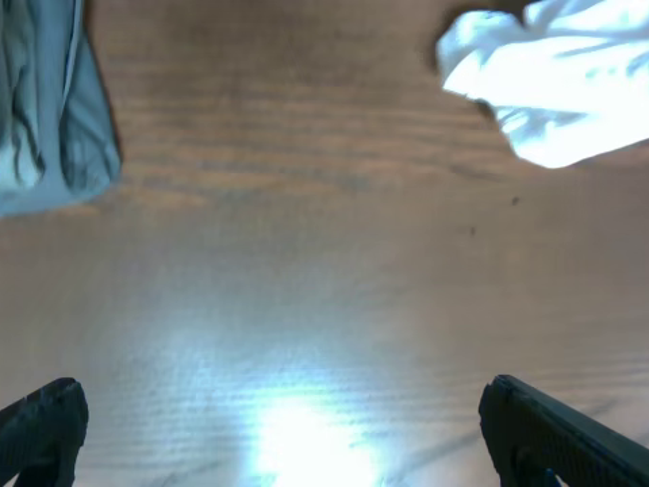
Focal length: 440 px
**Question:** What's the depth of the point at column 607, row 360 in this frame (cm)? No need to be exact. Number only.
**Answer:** 36

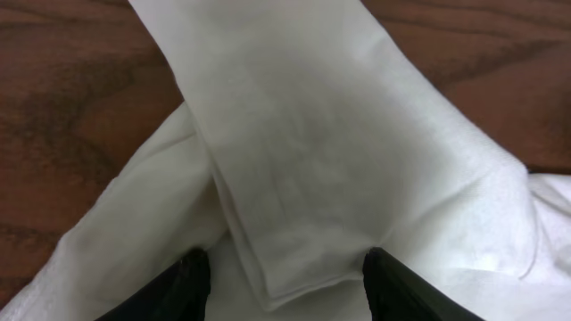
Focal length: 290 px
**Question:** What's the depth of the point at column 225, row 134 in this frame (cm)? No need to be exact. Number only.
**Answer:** 10

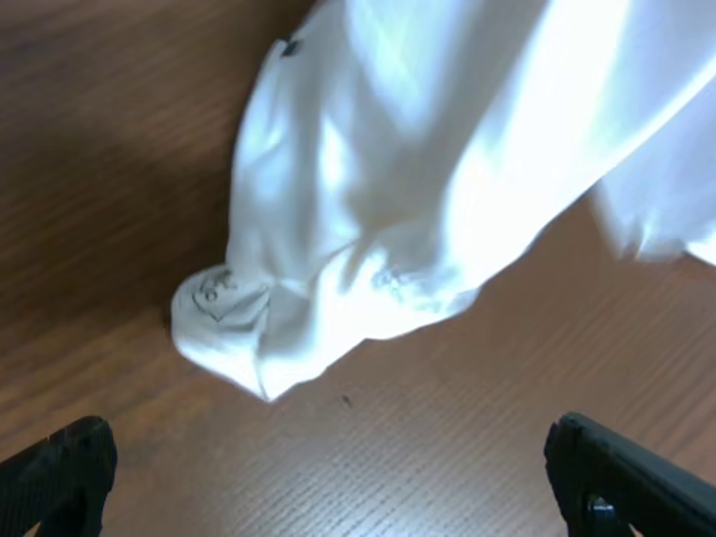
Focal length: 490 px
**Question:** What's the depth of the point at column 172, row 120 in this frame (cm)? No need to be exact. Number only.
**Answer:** 23

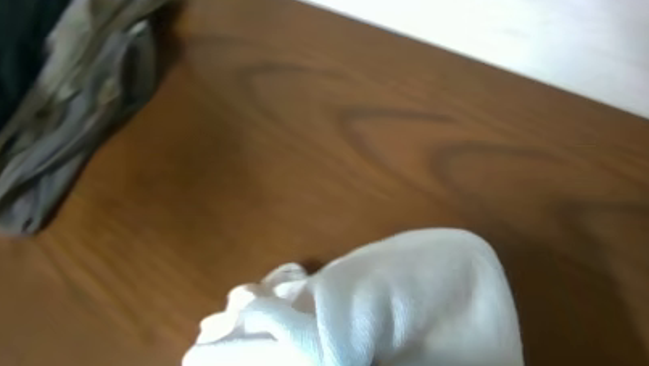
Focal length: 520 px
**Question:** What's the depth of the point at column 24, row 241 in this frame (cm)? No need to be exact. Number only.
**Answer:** 47

